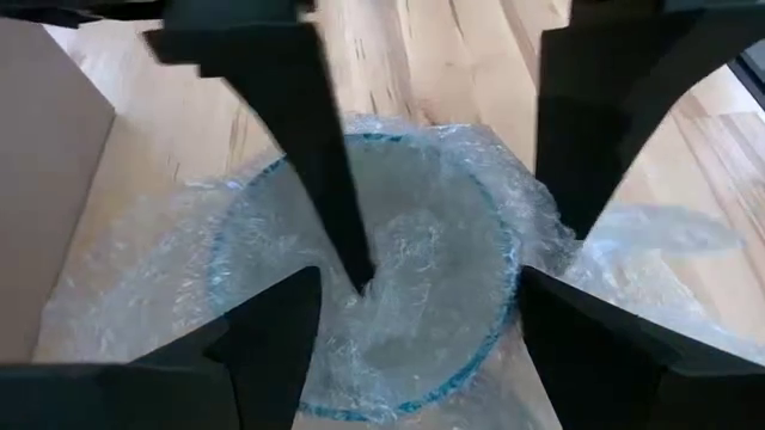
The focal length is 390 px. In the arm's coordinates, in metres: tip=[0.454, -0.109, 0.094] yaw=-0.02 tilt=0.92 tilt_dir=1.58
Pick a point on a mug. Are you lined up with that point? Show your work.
Mug: pixel (371, 298)
Where the gripper would land if it went straight down: (415, 364)
Offset right in the image ≈ -0.015 m
Offset up in the image ≈ 0.003 m
Image right, in the arm's axes = (cos(yaw), sin(yaw)) = (cos(-0.02), sin(-0.02)) = (1.000, -0.020)
Image up, in the arm's axes = (-sin(yaw), cos(yaw)) = (0.020, 1.000)
Move = offset right * image right + offset up * image up = -0.015 * (1.000, -0.020) + 0.003 * (0.020, 1.000) = (-0.015, 0.003) m
New position = tip + move = (0.454, -0.109) + (-0.015, 0.003) = (0.439, -0.106) m
Length of the move = sqrt((-0.015)^2 + 0.003^2) = 0.015 m
Lined up (within 0.02 m)? 0.015 < 0.02, so yes
